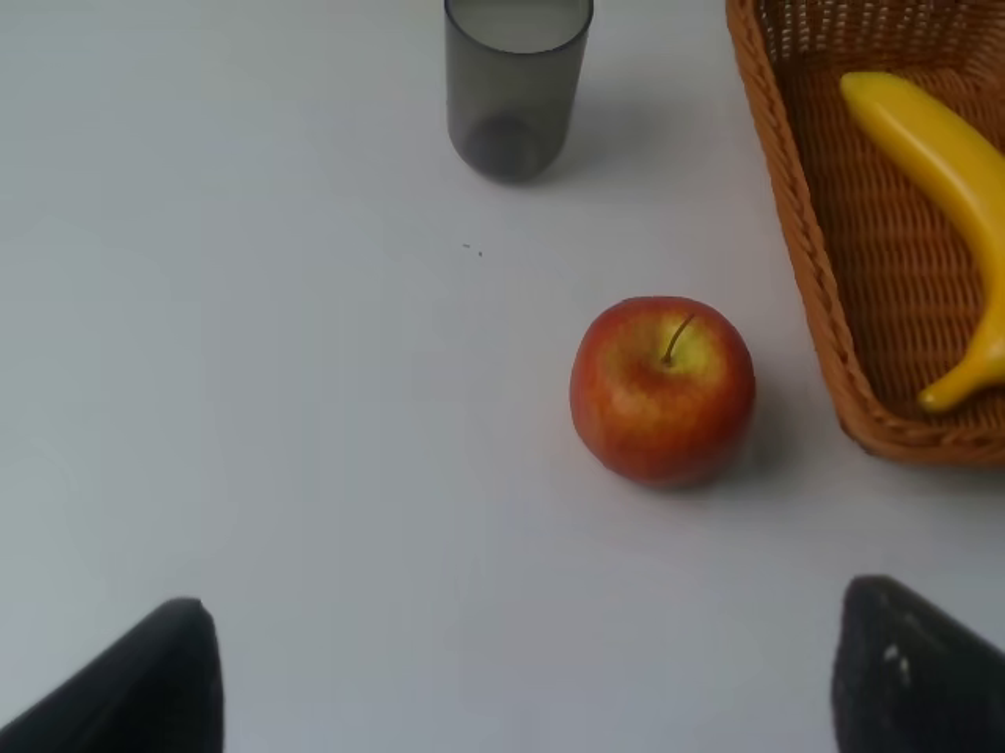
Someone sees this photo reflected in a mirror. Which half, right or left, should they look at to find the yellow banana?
Left.
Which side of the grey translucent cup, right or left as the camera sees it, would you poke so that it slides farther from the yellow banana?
Right.
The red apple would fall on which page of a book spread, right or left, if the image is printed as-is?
Right.
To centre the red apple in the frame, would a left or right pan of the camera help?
Right.
